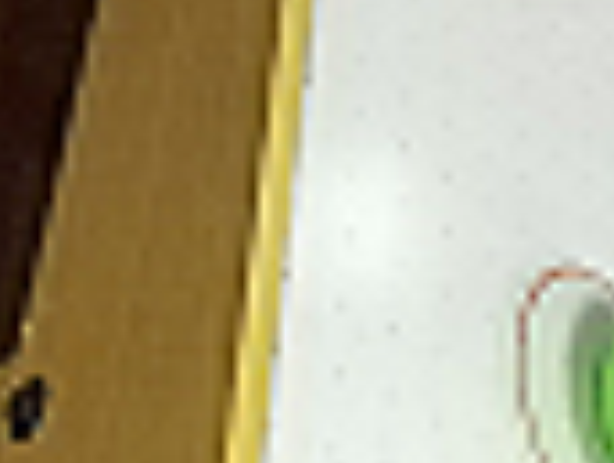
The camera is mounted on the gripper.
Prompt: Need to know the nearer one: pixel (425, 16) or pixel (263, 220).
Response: pixel (263, 220)

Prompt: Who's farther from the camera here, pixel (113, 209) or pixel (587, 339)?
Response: pixel (587, 339)

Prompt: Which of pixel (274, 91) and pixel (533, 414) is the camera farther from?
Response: pixel (533, 414)

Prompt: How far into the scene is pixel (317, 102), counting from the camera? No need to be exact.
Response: around 14 inches

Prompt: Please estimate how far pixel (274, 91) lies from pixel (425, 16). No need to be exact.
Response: around 5 inches

